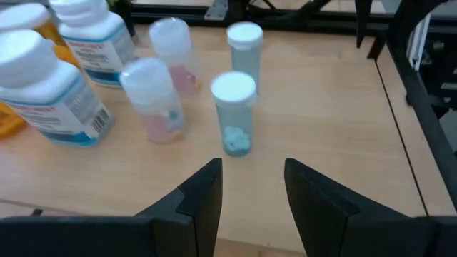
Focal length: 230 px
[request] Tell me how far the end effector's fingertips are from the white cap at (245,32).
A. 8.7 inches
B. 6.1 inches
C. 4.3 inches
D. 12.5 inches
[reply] C. 4.3 inches
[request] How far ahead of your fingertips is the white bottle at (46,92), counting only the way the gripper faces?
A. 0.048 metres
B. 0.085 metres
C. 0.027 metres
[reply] A. 0.048 metres
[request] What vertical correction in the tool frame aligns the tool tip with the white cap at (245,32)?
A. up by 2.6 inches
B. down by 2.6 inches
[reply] A. up by 2.6 inches
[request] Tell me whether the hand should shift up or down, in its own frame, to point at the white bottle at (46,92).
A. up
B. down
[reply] A. up
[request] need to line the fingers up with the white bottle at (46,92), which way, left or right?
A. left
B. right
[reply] A. left
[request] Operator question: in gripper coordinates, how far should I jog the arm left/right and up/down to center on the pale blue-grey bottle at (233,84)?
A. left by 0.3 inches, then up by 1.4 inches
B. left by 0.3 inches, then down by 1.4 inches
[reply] A. left by 0.3 inches, then up by 1.4 inches
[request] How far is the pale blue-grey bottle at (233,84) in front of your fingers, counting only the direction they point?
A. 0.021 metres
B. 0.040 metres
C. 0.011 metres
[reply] B. 0.040 metres
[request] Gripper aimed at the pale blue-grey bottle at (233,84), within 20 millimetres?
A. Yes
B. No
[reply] B. No
